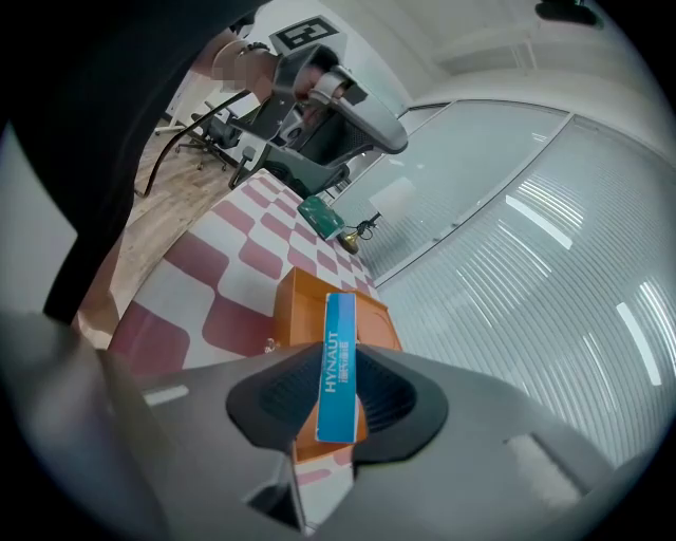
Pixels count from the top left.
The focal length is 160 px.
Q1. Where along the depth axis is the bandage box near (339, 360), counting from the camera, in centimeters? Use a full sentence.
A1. From the lens, the bandage box near (339, 360) is about 9 centimeters away.

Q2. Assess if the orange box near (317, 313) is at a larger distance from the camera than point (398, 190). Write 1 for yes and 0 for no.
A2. 0

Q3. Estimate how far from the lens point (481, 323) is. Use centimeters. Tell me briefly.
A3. Point (481, 323) lies at roughly 37 centimeters from the camera.

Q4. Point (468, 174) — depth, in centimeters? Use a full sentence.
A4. From the viewpoint of this photo, point (468, 174) is 58 centimeters away.

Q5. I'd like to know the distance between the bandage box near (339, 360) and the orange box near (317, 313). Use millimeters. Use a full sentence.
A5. A straight line from the bandage box near (339, 360) to the orange box near (317, 313) would be 214 millimeters long.

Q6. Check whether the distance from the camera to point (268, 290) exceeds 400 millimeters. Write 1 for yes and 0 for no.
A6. 0

